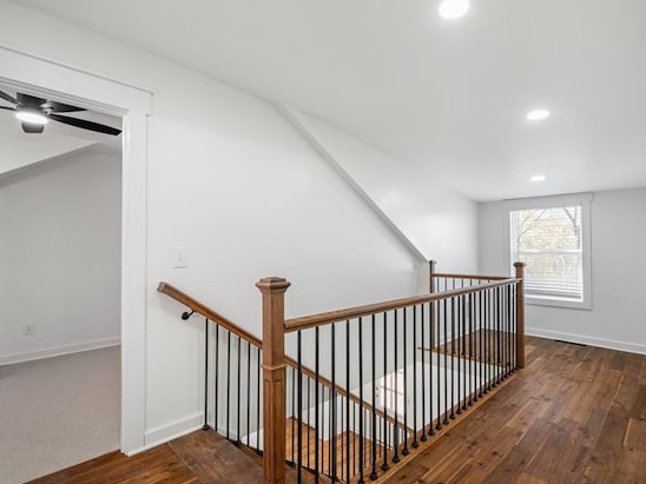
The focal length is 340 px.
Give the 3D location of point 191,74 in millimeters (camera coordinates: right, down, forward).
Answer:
(-869, -1113, 2308)

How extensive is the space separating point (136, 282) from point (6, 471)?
45.4 inches

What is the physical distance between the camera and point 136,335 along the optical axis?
201 cm

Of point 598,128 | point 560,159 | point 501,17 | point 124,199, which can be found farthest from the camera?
point 560,159

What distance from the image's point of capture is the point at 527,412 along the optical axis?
2536 millimetres

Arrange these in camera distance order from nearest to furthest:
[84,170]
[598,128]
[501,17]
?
[501,17], [598,128], [84,170]

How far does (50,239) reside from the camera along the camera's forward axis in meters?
4.04

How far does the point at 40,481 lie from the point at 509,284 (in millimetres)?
3683

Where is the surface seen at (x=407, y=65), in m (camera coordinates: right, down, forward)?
(0.51, -1.07, 2.04)

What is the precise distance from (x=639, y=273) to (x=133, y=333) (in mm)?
5882

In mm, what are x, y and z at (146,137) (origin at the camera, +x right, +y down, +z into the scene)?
(-1049, -627, 2084)

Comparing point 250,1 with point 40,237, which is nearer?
point 250,1

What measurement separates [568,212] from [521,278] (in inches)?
98.3

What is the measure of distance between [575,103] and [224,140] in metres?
2.50

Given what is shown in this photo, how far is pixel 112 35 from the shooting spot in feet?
6.43

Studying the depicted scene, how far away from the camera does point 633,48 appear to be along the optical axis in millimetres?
1723

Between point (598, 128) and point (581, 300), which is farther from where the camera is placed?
point (581, 300)

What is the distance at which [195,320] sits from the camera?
2264 millimetres

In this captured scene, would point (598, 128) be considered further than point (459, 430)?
Yes

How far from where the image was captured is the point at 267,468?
4.60ft

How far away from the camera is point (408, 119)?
2.88 meters

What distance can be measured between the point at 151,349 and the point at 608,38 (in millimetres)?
3006

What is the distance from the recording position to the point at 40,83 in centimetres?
176
